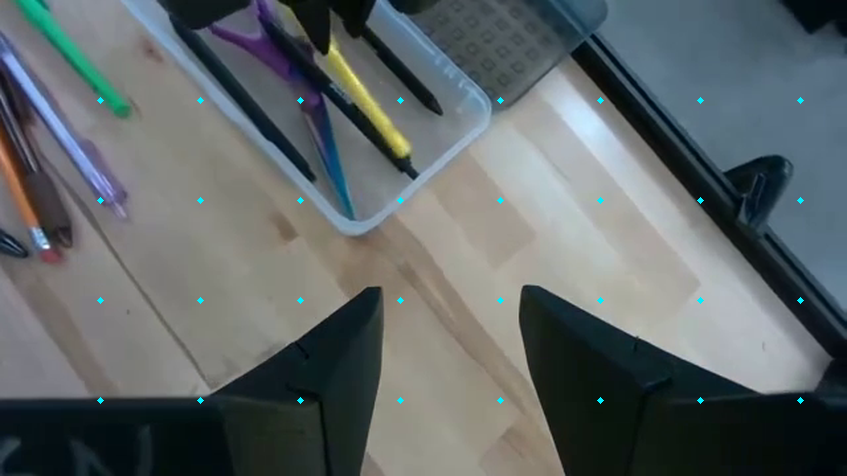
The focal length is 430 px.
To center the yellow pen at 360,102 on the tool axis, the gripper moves 0.052 m to the left and 0.040 m up.
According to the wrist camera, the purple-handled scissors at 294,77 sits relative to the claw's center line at 0.055 m up.
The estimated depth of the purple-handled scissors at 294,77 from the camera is 0.283 m.
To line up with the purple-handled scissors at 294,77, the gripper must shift left.
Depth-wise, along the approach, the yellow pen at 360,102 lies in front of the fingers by 0.200 m.
